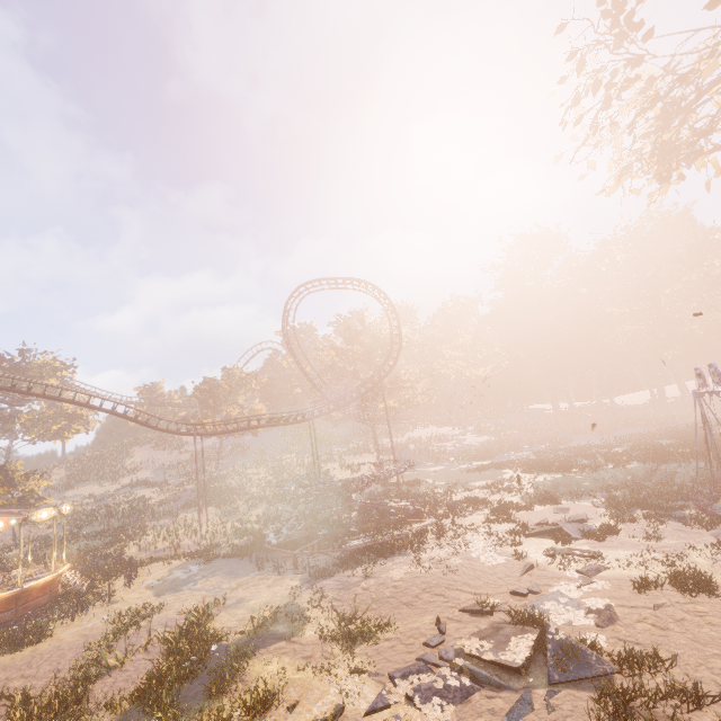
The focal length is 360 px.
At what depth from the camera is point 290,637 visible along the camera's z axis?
12.6m

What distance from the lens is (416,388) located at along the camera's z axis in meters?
49.9

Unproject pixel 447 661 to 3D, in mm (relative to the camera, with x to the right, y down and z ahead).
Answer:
(2496, 8614, 10305)

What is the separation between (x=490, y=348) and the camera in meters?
73.2

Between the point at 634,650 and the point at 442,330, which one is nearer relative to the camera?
the point at 634,650

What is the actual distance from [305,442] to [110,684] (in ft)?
192

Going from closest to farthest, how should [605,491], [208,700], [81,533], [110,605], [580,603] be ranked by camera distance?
[208,700]
[580,603]
[110,605]
[605,491]
[81,533]

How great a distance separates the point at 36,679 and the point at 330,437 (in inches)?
2325

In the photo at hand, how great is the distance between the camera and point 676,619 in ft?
34.8

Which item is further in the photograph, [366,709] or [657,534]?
[657,534]

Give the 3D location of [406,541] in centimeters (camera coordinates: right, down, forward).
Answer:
(250, 989, 1972)

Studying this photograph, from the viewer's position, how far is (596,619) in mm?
11000

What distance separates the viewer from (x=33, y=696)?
11289 millimetres

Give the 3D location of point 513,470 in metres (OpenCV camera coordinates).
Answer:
(14.67, 10.56, 34.66)

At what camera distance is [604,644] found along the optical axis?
392 inches

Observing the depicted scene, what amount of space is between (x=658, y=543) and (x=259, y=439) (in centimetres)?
6664

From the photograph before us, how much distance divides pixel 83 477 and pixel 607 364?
8693 cm

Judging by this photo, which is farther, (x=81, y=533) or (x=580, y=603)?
(x=81, y=533)

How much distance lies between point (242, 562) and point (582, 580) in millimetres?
18523

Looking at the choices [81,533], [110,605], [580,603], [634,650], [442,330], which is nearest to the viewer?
[634,650]

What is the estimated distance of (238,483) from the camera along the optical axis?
48.5m

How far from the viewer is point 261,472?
174 ft

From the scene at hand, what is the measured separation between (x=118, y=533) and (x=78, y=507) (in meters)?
15.9
